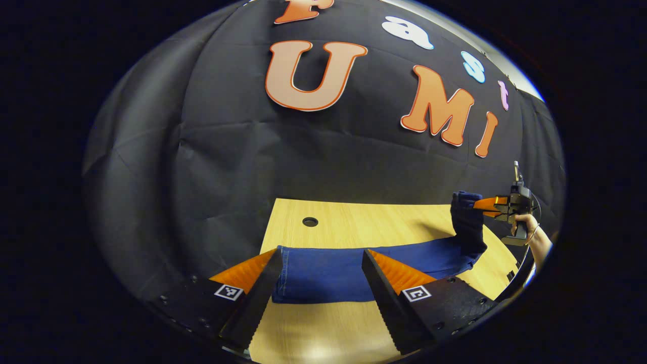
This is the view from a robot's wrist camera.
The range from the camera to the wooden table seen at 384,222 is 568 millimetres.
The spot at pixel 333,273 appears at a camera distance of 327 millimetres.
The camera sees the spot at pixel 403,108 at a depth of 455 millimetres.
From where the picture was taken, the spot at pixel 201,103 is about 332 millimetres away.
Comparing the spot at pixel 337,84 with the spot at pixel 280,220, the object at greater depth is the spot at pixel 280,220.
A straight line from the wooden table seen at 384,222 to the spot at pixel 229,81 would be 765 millimetres long.
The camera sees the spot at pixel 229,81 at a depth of 327 millimetres.
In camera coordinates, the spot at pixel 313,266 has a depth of 341 millimetres.
